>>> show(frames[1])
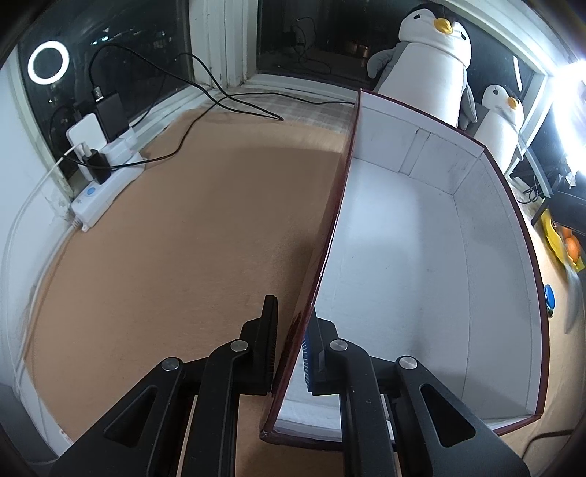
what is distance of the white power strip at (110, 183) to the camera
~21.2 cm
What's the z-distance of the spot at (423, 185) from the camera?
~28.0 cm
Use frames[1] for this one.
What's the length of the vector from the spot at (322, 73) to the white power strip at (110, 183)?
~54.9 cm
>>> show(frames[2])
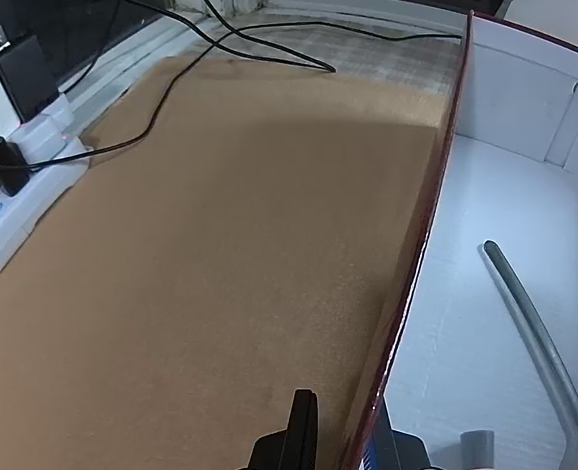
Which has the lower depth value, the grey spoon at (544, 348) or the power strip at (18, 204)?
the grey spoon
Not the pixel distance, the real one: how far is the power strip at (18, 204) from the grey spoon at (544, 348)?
~35.4 cm
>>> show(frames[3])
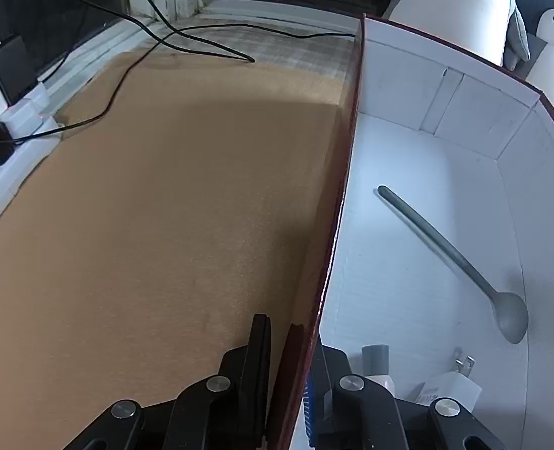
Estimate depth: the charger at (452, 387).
~12.5 cm
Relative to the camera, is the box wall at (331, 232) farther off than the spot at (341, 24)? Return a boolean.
false
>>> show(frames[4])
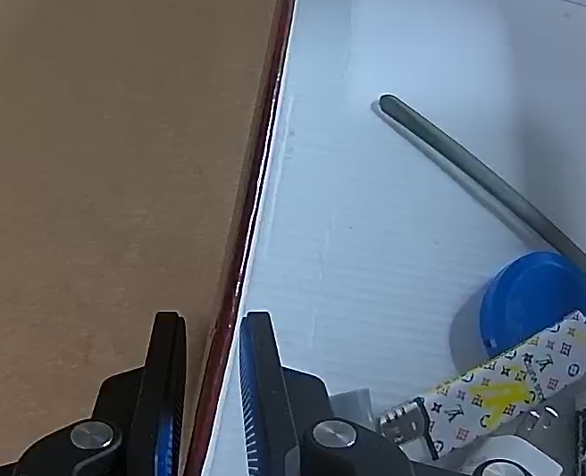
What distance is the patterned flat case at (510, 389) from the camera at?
~17.1 cm
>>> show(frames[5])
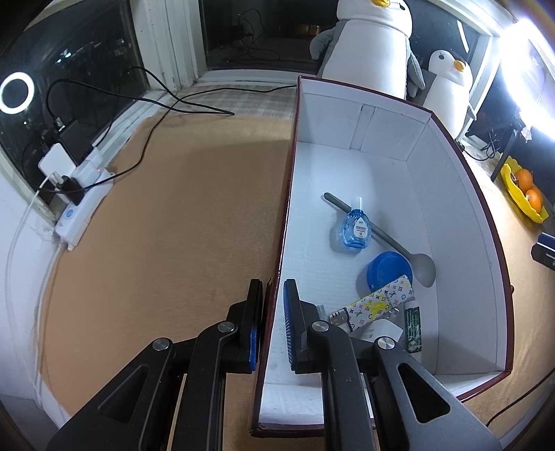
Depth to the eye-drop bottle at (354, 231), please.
~19.8 cm
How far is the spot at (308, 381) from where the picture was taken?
~14.6 cm
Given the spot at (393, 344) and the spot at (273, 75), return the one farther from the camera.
the spot at (273, 75)
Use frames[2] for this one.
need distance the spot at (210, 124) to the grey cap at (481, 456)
~29.7 cm
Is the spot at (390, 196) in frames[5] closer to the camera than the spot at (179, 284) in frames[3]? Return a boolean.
false
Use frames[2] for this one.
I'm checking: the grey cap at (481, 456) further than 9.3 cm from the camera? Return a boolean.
true
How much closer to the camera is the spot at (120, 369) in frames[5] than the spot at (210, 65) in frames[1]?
23.3 cm
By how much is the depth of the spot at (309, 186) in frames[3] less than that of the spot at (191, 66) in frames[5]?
14.9 cm
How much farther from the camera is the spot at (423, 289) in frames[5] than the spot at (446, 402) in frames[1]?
14.1 cm
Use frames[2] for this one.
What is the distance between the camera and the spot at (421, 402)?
~16.5 cm
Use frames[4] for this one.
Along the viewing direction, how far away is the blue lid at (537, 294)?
~18.9 cm
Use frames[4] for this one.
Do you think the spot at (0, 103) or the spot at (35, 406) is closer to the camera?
the spot at (35, 406)
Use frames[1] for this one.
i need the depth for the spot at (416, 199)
~26.1 cm
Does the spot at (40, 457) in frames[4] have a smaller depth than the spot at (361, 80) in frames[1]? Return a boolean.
true
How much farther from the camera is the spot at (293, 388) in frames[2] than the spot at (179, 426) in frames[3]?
11.8 cm
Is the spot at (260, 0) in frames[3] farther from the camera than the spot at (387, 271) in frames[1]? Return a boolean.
true
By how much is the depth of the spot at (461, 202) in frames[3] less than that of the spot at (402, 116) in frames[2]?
7.3 cm
